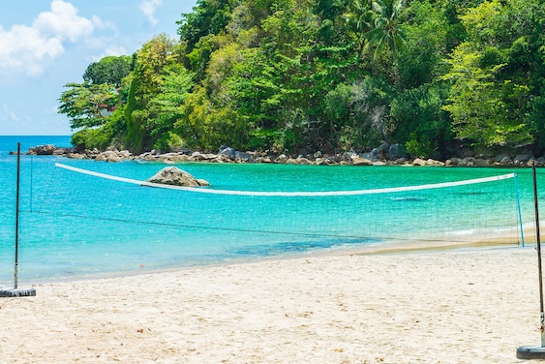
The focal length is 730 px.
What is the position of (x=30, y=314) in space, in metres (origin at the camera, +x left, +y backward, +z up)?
(3.19, -9.72, -1.74)

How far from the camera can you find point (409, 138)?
57.4 metres

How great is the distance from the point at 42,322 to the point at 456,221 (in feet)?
53.5

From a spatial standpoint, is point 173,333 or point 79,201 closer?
point 173,333

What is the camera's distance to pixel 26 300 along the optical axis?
35.2 feet

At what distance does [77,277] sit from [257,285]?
14.0 ft

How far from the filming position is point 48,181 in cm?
4971

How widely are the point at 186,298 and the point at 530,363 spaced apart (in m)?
5.34

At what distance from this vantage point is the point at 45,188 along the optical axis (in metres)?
43.8

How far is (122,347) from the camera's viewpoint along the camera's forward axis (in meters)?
7.91

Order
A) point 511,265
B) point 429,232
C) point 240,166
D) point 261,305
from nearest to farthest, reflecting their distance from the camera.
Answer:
point 261,305 → point 511,265 → point 429,232 → point 240,166

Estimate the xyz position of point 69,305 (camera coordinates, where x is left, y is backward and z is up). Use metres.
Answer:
(2.85, -10.32, -1.73)

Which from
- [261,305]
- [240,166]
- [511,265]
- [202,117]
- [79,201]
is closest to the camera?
[261,305]

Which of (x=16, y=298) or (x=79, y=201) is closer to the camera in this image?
(x=16, y=298)

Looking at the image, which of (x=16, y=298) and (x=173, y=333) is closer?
(x=173, y=333)

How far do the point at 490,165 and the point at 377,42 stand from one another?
13.5 metres

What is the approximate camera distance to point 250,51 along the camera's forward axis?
231ft

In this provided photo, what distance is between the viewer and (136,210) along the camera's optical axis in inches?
1144

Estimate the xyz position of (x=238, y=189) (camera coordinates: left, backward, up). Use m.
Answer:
(1.71, -37.08, -0.37)

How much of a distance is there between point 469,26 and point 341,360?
164 feet

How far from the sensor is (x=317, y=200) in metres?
30.8

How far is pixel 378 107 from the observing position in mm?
59019

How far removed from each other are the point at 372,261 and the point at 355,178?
2826 cm
